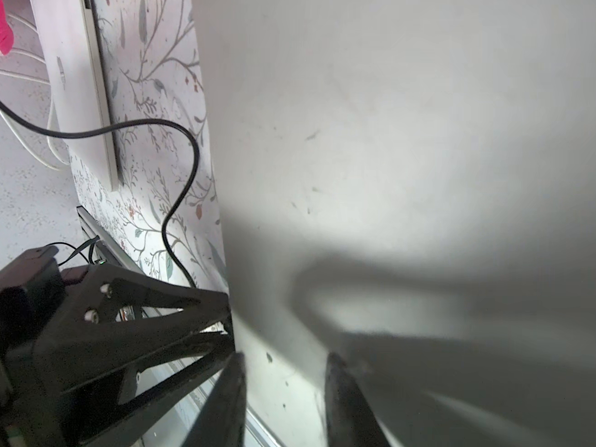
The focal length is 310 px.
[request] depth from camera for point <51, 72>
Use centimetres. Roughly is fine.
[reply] I'd estimate 41 centimetres.
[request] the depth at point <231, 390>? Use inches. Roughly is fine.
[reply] Depth: 3 inches.
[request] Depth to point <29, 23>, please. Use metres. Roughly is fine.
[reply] 0.50 metres or so.
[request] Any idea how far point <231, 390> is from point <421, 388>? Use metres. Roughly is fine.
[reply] ~0.05 metres
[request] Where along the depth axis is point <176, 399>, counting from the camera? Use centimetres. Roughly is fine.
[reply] It's roughly 15 centimetres from the lens.
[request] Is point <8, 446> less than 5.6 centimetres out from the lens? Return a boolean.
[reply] False
